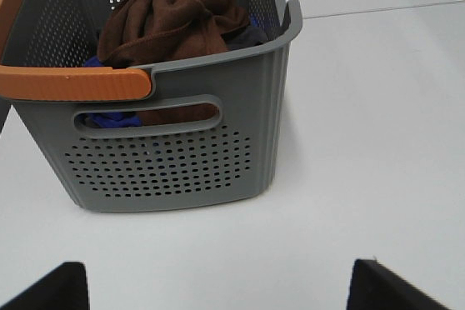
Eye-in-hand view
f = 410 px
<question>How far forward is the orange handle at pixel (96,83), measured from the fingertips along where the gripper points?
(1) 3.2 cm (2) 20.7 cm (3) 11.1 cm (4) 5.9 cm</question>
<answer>2</answer>
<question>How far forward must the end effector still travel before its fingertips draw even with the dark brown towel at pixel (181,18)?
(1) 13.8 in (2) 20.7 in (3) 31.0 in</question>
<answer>1</answer>
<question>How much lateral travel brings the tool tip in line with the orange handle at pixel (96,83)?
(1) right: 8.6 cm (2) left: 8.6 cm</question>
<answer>2</answer>
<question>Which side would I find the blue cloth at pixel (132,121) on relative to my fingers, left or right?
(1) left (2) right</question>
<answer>1</answer>
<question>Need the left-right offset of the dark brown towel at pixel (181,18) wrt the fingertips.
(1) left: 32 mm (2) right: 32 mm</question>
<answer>1</answer>
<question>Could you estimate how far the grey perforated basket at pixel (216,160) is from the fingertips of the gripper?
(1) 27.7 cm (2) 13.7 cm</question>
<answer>1</answer>
